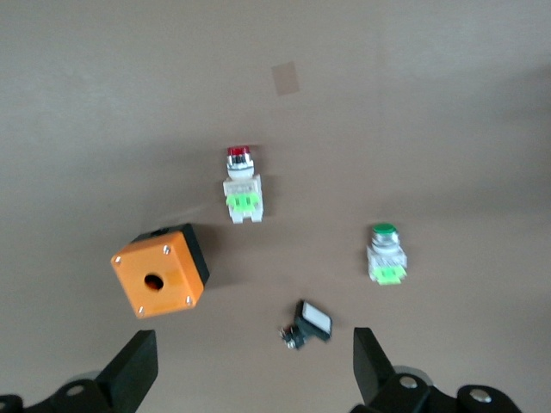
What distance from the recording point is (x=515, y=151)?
0.354 m

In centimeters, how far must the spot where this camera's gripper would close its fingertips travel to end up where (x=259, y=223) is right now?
23.8

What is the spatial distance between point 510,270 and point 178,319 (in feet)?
1.386

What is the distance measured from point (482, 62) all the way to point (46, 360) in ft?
2.208

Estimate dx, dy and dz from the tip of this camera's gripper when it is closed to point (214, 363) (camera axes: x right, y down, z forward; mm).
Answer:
(-79, 154, 304)

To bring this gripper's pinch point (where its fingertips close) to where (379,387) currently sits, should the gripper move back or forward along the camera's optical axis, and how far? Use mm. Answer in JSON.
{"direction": "back", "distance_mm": 51}

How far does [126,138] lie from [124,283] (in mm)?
161

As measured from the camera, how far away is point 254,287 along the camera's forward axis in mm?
425

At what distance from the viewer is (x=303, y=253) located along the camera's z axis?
40.6 cm

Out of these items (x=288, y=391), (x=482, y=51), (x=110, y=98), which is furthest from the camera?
(x=288, y=391)

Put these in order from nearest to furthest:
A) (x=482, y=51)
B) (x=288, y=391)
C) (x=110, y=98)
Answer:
(x=482, y=51), (x=110, y=98), (x=288, y=391)

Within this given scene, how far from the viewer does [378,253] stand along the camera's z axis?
1.232ft

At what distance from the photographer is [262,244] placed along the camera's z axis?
0.406m

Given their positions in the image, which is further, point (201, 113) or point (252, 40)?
point (201, 113)

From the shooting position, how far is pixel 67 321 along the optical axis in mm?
460

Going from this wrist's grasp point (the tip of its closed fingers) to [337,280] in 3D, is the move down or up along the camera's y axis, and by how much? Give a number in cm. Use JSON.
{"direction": "down", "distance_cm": 2.5}

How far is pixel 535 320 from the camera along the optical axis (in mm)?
416

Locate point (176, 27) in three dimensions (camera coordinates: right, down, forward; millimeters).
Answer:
(-103, -185, 335)

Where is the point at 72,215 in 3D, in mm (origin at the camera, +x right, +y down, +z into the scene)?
(-253, 7, 408)

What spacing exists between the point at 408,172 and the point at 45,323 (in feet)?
1.708

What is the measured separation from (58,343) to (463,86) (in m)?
0.611

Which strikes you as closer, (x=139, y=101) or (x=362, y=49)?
(x=362, y=49)

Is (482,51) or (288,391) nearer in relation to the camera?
(482,51)

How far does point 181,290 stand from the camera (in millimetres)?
359

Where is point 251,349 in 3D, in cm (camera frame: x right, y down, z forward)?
(-3.6, 19.2, 45.7)

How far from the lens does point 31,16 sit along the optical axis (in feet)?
1.114

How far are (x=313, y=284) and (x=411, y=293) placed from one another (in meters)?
0.122
